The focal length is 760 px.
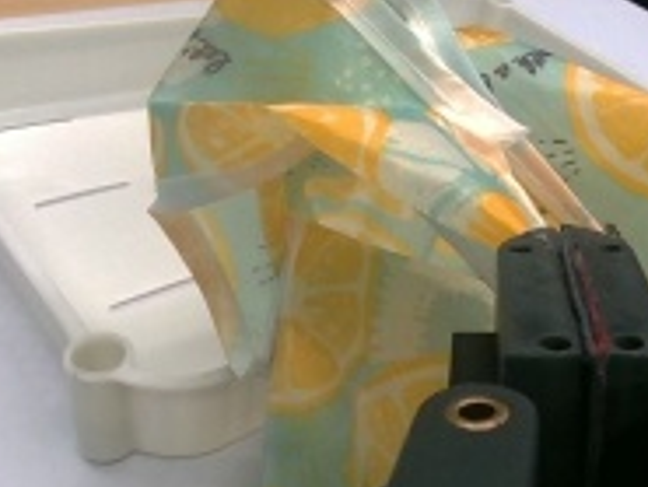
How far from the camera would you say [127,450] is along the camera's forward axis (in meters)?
0.228

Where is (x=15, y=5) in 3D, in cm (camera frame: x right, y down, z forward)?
(-17.5, -13.9, 48.9)

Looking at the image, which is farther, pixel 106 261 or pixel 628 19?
pixel 628 19

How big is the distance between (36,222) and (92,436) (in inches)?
4.39

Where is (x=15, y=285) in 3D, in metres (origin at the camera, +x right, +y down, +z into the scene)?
(-0.094, 0.013, 0.264)

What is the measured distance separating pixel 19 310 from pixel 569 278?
223 millimetres

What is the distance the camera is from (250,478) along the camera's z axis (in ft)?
0.751

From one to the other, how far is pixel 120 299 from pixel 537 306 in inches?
8.48

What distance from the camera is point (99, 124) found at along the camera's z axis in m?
0.363

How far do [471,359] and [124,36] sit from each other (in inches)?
12.48

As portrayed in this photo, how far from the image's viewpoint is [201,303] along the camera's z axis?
11.04 inches

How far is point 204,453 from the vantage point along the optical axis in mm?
232

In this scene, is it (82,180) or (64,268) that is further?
(82,180)

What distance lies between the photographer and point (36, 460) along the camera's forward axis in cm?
23.0

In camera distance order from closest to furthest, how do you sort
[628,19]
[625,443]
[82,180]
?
[625,443], [82,180], [628,19]

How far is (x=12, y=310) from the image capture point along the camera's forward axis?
273 mm

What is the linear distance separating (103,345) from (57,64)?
0.606 ft

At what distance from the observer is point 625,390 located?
0.243ft

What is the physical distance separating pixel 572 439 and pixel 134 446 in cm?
17.4

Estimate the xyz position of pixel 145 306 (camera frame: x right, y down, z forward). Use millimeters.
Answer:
(-59, 22, 278)

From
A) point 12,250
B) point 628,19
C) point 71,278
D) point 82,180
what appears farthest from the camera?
point 628,19

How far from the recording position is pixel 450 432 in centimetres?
6.7
